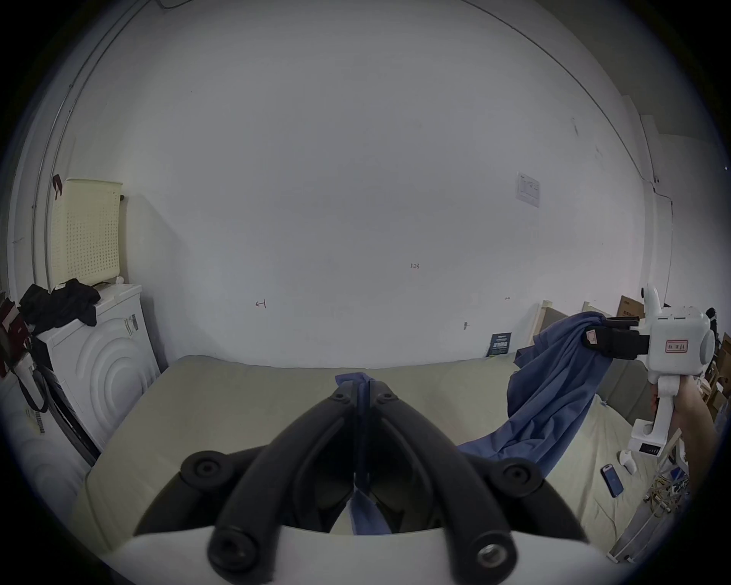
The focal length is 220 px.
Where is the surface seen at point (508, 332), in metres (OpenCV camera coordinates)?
(0.873, 0.242, 1.126)

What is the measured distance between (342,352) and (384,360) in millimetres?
206

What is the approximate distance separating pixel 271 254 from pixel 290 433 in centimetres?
83.4

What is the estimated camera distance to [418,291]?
0.94 meters

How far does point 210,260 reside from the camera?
2.470 feet

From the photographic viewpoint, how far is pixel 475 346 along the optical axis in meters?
1.09

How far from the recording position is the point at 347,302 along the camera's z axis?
89.8cm

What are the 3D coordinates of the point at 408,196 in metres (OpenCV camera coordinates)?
(0.178, -0.394, 0.827)

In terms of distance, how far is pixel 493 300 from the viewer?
3.401ft

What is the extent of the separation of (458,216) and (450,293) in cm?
35.8

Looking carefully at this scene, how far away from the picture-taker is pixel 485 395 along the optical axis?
2.467 ft

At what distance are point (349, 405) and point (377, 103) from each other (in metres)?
1.05

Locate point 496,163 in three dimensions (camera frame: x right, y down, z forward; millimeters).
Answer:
(662, -655, 843)

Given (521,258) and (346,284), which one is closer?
(346,284)

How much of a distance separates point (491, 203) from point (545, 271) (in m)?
0.63

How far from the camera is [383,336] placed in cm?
96.8

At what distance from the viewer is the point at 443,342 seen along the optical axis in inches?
40.88

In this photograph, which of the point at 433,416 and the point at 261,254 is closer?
the point at 433,416

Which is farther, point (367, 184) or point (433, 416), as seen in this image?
point (367, 184)

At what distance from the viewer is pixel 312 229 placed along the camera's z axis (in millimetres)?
800

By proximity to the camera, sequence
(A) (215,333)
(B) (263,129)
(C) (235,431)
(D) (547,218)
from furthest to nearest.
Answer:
(D) (547,218) > (A) (215,333) > (B) (263,129) > (C) (235,431)

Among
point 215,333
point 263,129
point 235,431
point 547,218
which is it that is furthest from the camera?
point 547,218

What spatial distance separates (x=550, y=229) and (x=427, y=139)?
966mm
